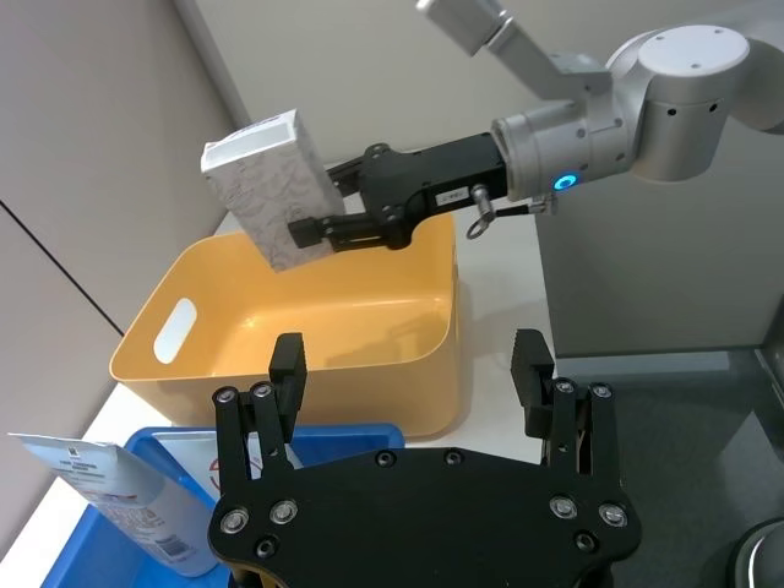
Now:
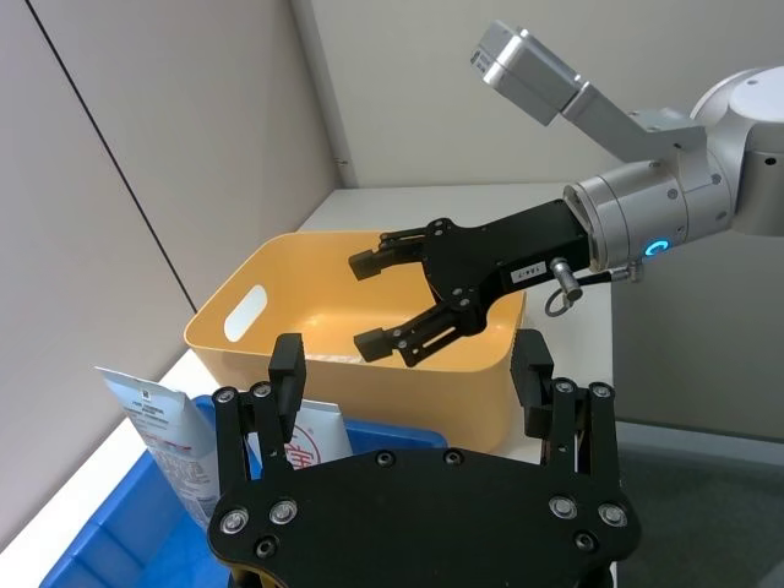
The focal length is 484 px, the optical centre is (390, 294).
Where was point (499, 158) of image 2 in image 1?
[413, 123]
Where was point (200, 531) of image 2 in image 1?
[166, 569]
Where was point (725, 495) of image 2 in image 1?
[666, 407]
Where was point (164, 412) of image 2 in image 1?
[97, 466]
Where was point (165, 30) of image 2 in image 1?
[17, 29]
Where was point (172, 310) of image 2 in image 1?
[94, 339]
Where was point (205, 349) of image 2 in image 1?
[136, 381]
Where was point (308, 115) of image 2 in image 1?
[206, 104]
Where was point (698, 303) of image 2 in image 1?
[621, 237]
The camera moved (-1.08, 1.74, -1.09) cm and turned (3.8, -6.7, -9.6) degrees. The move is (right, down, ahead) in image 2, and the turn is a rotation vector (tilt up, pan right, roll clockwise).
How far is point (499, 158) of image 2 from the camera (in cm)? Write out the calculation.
In image 1: (413, 123)
Lens distortion: small
Corrected for the turn = (413, 123) rotated by (-3.8, 6.7, 9.6) degrees = (495, 167)
Shift in y = 167 − 158 = 9 px, too small to triangulate
Estimated depth ≈ 87.2 cm
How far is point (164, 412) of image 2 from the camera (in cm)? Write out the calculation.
In image 1: (97, 466)
Lens distortion: small
Corrected for the turn = (97, 466) rotated by (-3.8, 6.7, 9.6) degrees = (139, 445)
Shift in y = 445 − 412 = 33 px
Pixels from centre = 445 − 294 = 151 px
Depth = (focal length × move down − pixels from centre × move ahead) / shift = (484 × 1.74 − 151 × (-1.09)) / 33 = (842.16 − (-164.59)) / 33 = 1006.75 / 33 = 30.5 cm
